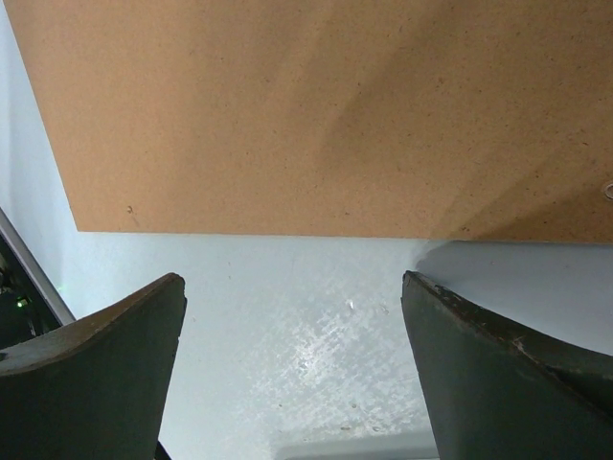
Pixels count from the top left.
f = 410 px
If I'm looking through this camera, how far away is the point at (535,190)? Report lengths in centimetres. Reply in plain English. The distance between the lens and the point at (535,190) is 11.6 centimetres.
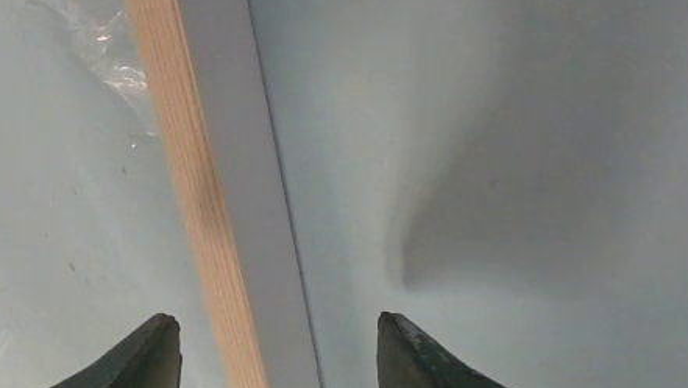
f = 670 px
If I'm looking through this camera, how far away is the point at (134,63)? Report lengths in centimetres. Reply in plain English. The distance between the lens and the point at (134,63) is 17.0 centimetres.
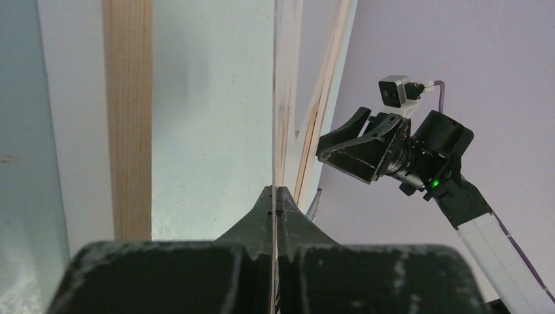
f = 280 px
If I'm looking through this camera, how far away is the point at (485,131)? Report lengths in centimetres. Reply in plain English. The distance between the lens and the point at (485,131) is 59.7 centimetres.
